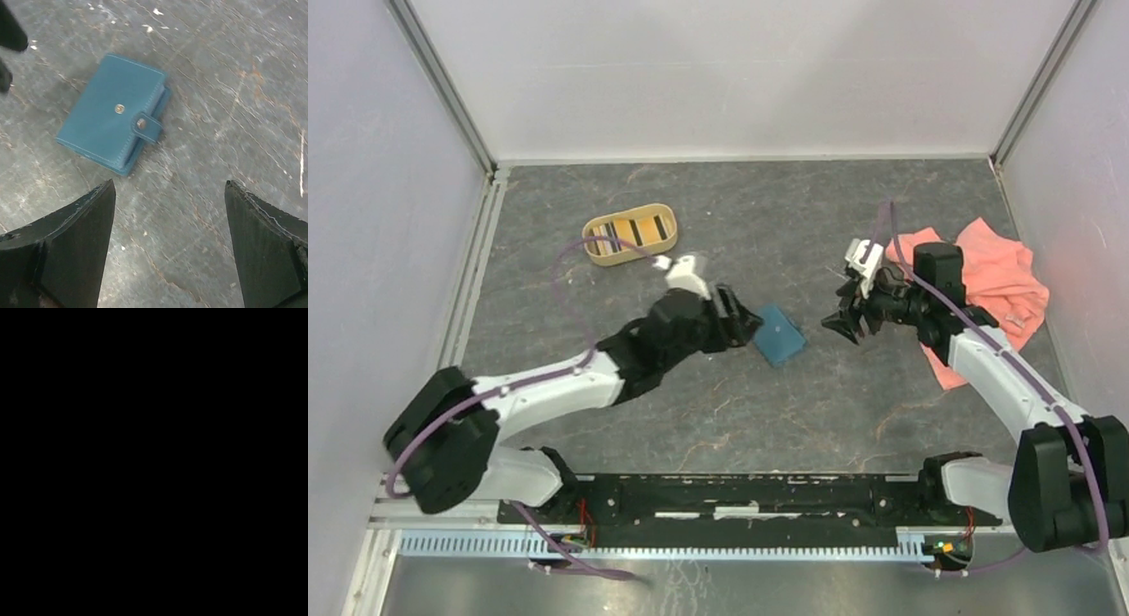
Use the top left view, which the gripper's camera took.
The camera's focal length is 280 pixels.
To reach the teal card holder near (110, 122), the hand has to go left.
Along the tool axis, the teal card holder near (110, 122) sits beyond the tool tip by 103mm.
